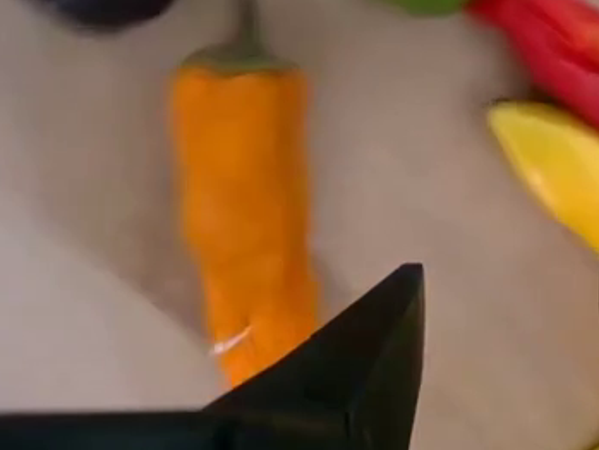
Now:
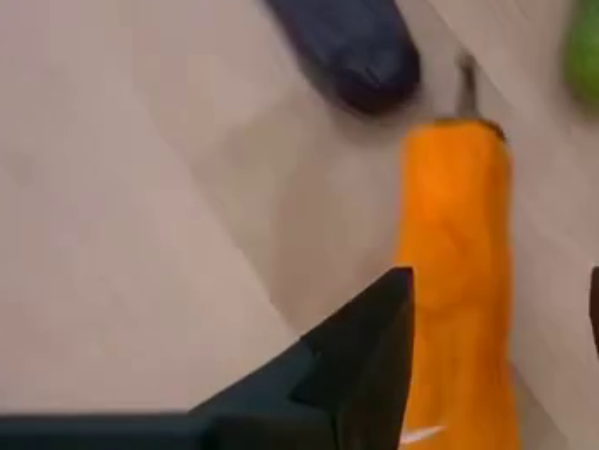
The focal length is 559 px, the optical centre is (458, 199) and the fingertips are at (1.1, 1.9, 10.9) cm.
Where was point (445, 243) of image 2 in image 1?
[237, 204]
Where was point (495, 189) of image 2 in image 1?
[286, 145]
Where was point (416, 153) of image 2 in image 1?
[189, 107]
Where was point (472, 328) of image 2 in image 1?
[271, 268]
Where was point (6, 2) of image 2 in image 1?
out of view
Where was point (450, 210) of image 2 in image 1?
[236, 175]
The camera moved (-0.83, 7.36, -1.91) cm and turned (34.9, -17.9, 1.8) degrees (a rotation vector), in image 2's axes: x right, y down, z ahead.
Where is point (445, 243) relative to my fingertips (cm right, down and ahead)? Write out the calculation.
Same point in image 1: (237, 204)
Lens distortion: small
With the camera's turn undone = (237, 204) rotated by (-34.9, 17.9, -1.8) degrees = (408, 588)
Parallax in y = 588 - 243 = 345 px
Pixels from centre = 588 - 199 = 389 px
Depth = (focal length * move down - pixels from centre * move ahead) / parallax = (559 * 7.36 - 389 * (-1.91)) / 345 = (4114.24 - (-742.99)) / 345 = 4857.23 / 345 = 14.1 cm
Right of the camera = (x - centre x) * depth / focal length = (445 - 458) * 14.1 / 559 = -0.3 cm
Down from the camera = (y - centre y) * depth / focal length = (243 - 199) * 14.1 / 559 = 1.1 cm
Offset = (right, down, depth) - fingertips = (-0.3, 1.1, 14.1) - (1.1, 1.9, 10.9) = (-1.4, -0.8, 3.2) cm
Between the fingers? no
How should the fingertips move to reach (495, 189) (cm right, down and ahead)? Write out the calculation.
Same point in image 1: (286, 145)
Lens distortion: small
With the camera's turn undone = (286, 145) rotated by (-34.9, 17.9, -1.8) degrees = (465, 514)
Parallax in y = 514 - 189 = 325 px
Pixels from centre = 514 - 199 = 315 px
Depth = (focal length * move down - pixels from centre * move ahead) / parallax = (559 * 7.36 - 315 * (-1.91)) / 325 = (4114.24 - (-601.65)) / 325 = 4715.89 / 325 = 14.5 cm
Right of the camera = (x - centre x) * depth / focal length = (495 - 458) * 14.5 / 559 = 1.0 cm
Down from the camera = (y - centre y) * depth / focal length = (189 - 199) * 14.5 / 559 = -0.3 cm
Offset = (right, down, depth) - fingertips = (1.0, -0.3, 14.5) - (1.1, 1.9, 10.9) = (-0.1, -2.2, 3.6) cm
Between the fingers? no
